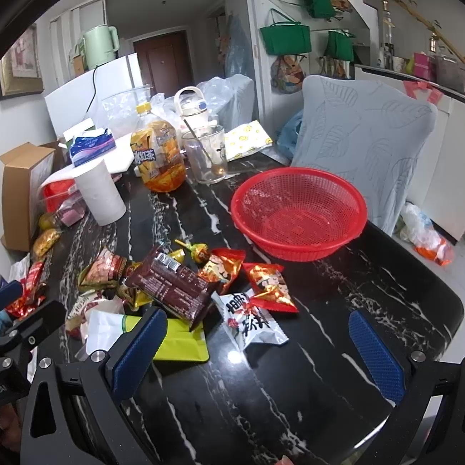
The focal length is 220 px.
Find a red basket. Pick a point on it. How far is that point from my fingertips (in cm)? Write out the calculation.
Where the fingertips would meet: pixel (260, 304), depth ≈ 12.9 cm
Red basket: pixel (298, 246), depth ≈ 21.9 cm
Ahead = object depth - fingertip depth = 21.9 - 12.9 = 9.0 cm
Right of the fingertips ≈ 3.9 cm
Down from the fingertips ≈ -3.4 cm
Distance = √(ahead² + right² + down²) = √(9.0² + 3.9² + (-3.4)²) = 10.4 cm
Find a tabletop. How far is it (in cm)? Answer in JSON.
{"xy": [334, 357], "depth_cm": 19.0}
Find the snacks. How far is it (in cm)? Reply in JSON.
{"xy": [177, 286], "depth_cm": 21.4}
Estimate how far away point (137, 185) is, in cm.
49.1
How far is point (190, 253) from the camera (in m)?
0.308
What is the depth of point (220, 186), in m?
0.432
